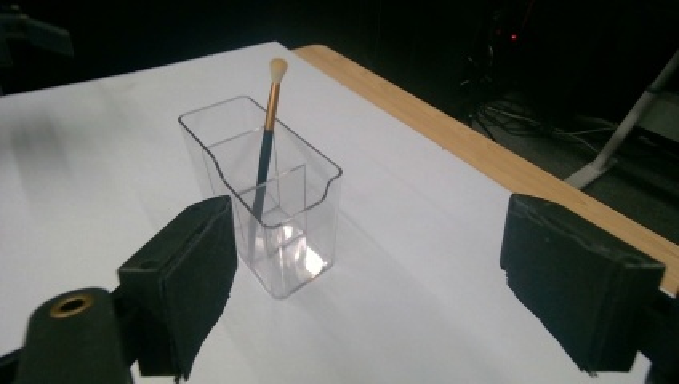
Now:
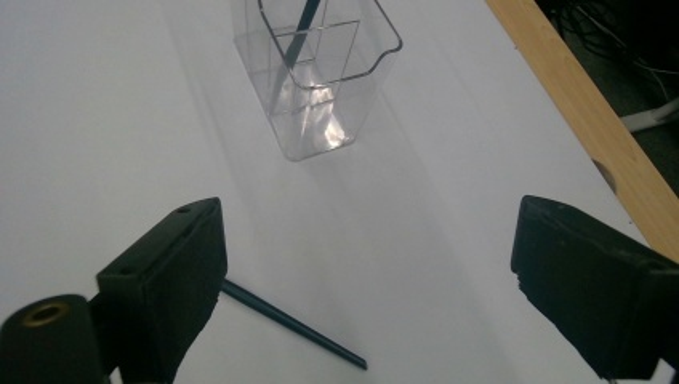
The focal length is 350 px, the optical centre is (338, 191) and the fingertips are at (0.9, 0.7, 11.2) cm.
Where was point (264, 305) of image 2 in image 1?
out of view
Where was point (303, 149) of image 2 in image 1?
[288, 285]
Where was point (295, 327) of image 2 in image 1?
out of view
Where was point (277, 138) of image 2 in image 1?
[262, 282]
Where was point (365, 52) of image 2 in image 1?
[317, 186]
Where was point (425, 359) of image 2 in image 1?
out of view
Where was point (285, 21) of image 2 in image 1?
[246, 184]
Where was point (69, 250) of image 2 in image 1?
out of view
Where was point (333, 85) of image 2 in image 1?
[298, 219]
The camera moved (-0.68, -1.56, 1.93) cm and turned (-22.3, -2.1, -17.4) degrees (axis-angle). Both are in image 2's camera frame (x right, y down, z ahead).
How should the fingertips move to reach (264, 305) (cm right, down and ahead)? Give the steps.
In image 1: out of view, so can't triangulate
Estimated depth ≈ 21.5 cm
Right of the camera = (x − centre x) × depth ÷ focal length = (264 − 338) × 21.5 ÷ 350 = -4.5 cm
Down from the camera = (y − centre y) × depth ÷ focal length = (305 − 191) × 21.5 ÷ 350 = 7.0 cm
Offset = (right, down, depth) − fingertips = (-4.5, 7.0, 21.5) − (0.9, 0.7, 11.2) = (-5.4, 6.3, 10.3) cm
Would closing now pinch that exact spot? no
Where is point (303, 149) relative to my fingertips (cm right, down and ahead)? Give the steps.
In image 1: (288, 285)
Lens distortion: small
With the camera's turn undone = (288, 285) rotated by (22.3, 2.1, 17.4) degrees = (297, 131)
Shift in y = 131 − 149 = -18 px
Pixels from centre = 131 − 191 = -60 px
Depth = (focal length × move down − pixels from centre × move ahead) ÷ shift = (350 × (-1.56) − (-60) × 1.93) ÷ (-18) = (-546 − (-115.8)) ÷ (-18) = -430.2 ÷ (-18) = 23.9 cm
Right of the camera = (x − centre x) × depth ÷ focal length = (303 − 338) × 23.9 ÷ 350 = -2.4 cm
Down from the camera = (y − centre y) × depth ÷ focal length = (149 − 191) × 23.9 ÷ 350 = -2.9 cm
Offset = (right, down, depth) − fingertips = (-2.4, -2.9, 23.9) − (0.9, 0.7, 11.2) = (-3.3, -3.6, 12.7) cm
Would closing now pinch that exact spot? no
